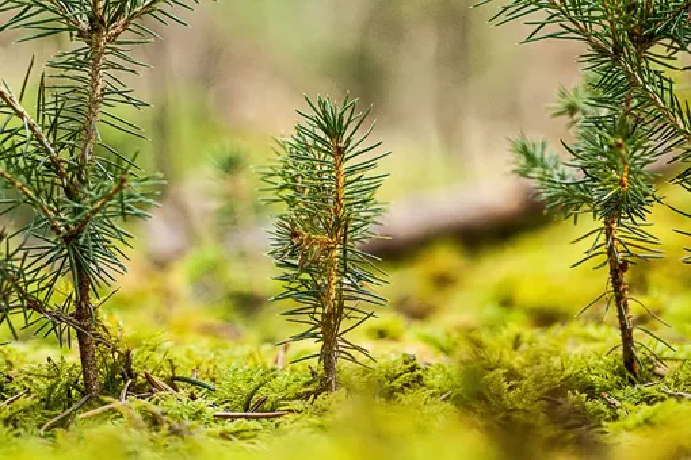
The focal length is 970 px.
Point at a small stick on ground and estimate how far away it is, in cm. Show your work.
Position in the image: (252, 414)
Edge pixels: (214, 416), (289, 413)
Apparent span = √((289 - 214)² + (416 - 413)²) = 75 px
Real span ≈ 3.4 cm
Distance from the camera = focal length × real span / apparent span = 970 × 3.4 / 75 = 44.0 cm
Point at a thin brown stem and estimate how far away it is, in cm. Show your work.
Position in the image: (332, 275)
Edge pixels: (327, 388), (338, 140)
Apparent span = √((338 - 327)² + (388 - 140)²) = 248 px
Real span ≈ 12.0 cm
Distance from the camera = focal length × real span / apparent span = 970 × 12.0 / 248 = 46.9 cm
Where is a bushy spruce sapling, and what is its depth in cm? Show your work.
Position in the image: (328, 227)
Edge pixels: (325, 98), (328, 390)
Apparent span = √((328 - 325)² + (390 - 98)²) = 292 px
Real span ≈ 14.1 cm
Distance from the camera = focal length × real span / apparent span = 970 × 14.1 / 292 = 46.8 cm
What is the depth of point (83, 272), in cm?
44.2
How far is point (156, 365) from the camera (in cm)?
50.8
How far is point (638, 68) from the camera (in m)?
0.448
